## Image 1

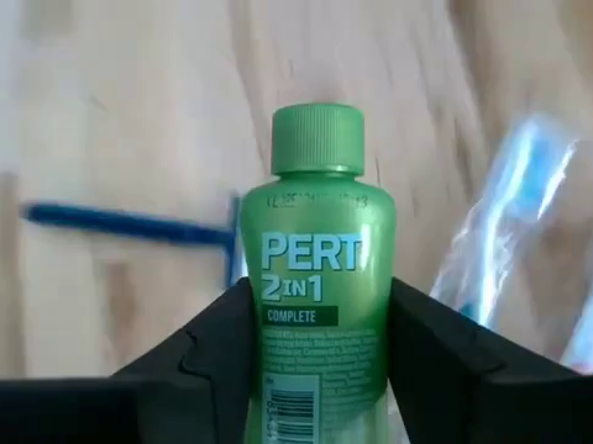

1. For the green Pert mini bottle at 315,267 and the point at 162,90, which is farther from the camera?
The point at 162,90.
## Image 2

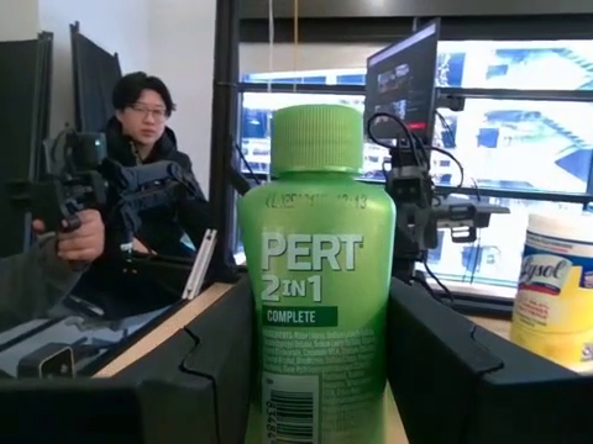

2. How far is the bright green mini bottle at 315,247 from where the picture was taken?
8 centimeters.
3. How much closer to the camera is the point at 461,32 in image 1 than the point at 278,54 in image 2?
333 centimeters.
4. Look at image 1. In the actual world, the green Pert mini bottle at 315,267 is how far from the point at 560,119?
14 centimeters.
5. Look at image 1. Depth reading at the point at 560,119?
16 centimeters.
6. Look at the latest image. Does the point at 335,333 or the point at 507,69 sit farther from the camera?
The point at 507,69.
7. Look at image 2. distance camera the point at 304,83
350 centimeters.
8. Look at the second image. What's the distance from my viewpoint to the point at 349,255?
9 centimeters.
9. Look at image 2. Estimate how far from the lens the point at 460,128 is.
342 centimeters.
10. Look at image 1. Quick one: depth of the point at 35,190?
19 centimeters.
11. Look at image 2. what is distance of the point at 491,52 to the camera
330 centimeters.
